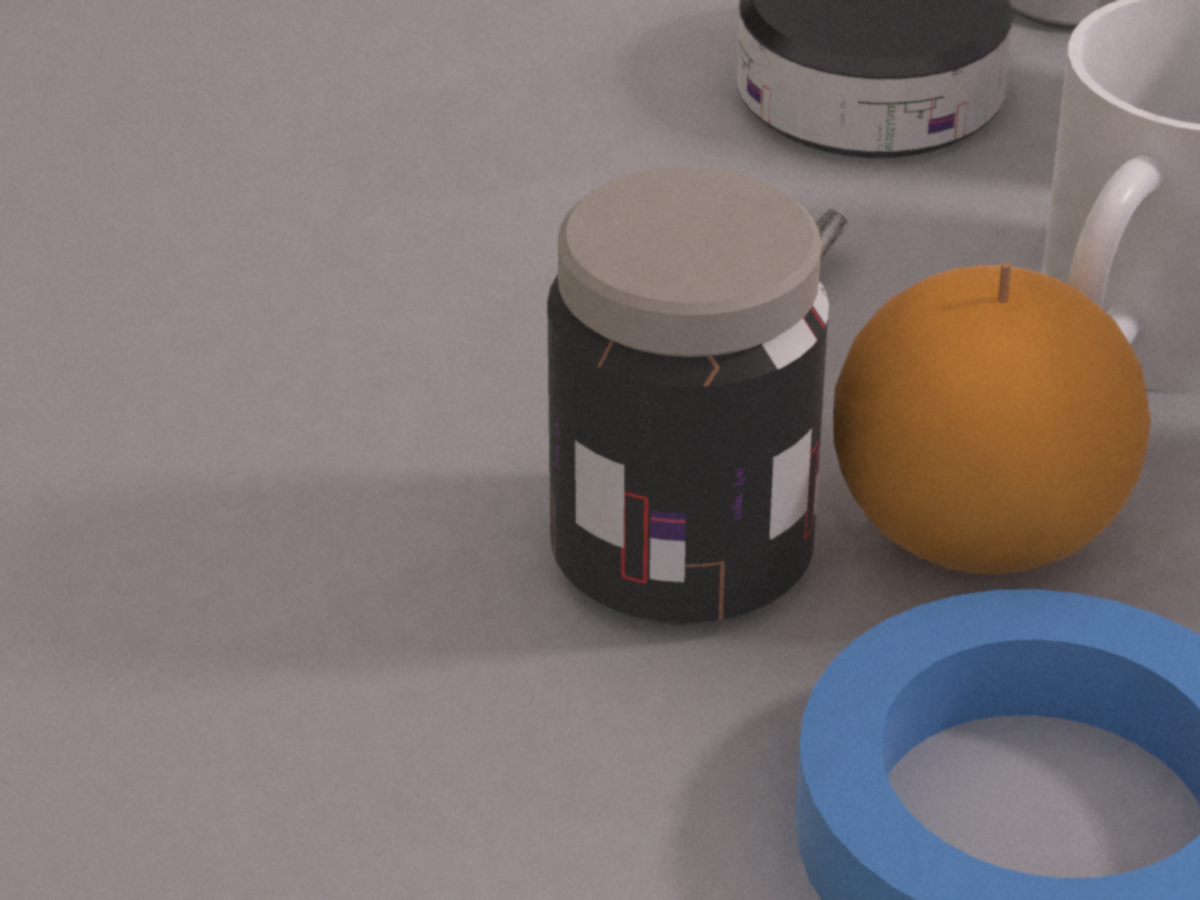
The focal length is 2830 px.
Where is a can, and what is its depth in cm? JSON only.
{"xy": [874, 71], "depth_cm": 84.9}
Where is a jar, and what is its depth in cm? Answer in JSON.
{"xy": [685, 394], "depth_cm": 64.8}
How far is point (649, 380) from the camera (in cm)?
64.7
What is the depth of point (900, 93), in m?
0.852
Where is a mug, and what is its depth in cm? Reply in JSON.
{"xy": [1134, 181], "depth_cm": 72.4}
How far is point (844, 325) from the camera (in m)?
0.800
